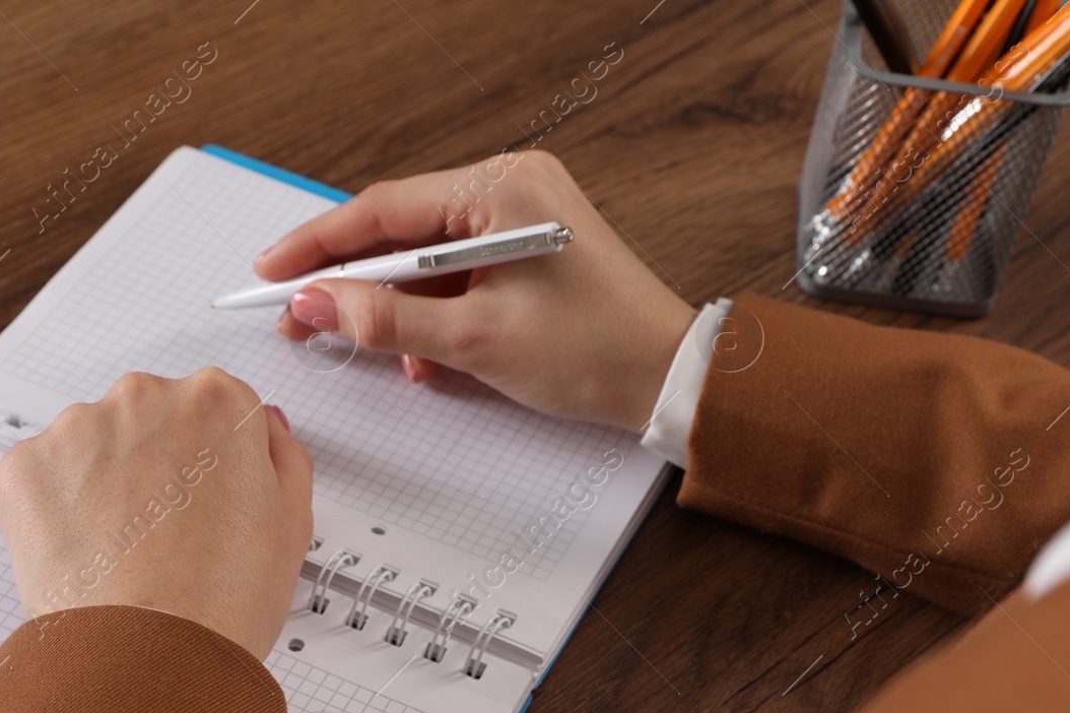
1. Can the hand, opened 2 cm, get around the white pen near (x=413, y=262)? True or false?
true
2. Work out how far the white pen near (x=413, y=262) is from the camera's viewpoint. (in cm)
58.5 cm
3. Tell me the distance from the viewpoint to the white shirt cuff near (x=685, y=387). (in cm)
59.4 cm
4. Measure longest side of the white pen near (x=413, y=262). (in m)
0.133 m
